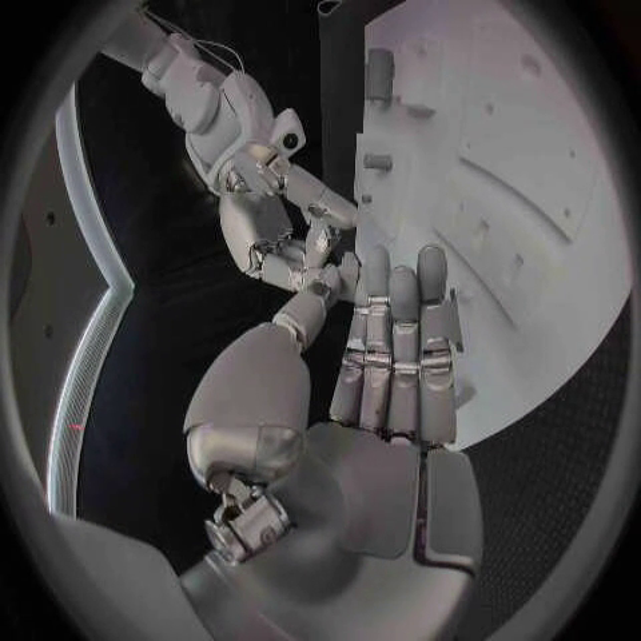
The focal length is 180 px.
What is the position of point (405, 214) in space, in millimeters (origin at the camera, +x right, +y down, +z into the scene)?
(108, -111, 206)

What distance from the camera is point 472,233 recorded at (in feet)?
0.378

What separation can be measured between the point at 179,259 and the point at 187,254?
0.079m

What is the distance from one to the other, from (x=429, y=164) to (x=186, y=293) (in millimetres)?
1334

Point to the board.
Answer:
(534, 267)

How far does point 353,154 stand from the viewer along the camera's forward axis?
32.0 centimetres

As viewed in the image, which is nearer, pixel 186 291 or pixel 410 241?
pixel 410 241

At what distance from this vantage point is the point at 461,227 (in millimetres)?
126

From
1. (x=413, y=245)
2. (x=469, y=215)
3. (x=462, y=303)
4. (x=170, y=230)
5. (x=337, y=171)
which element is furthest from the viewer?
(x=170, y=230)

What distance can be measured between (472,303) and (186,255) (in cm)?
147.9

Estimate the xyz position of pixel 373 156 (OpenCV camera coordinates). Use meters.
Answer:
(0.062, -0.162, 0.184)

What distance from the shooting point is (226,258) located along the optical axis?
113.0 cm

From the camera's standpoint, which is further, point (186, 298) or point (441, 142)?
point (186, 298)

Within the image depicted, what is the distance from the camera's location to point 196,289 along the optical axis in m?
1.005

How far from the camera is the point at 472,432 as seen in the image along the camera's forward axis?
143 millimetres

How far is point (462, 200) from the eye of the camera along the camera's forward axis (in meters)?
0.116

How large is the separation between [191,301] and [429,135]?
4.123ft

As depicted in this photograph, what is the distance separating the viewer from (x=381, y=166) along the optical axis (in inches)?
7.42
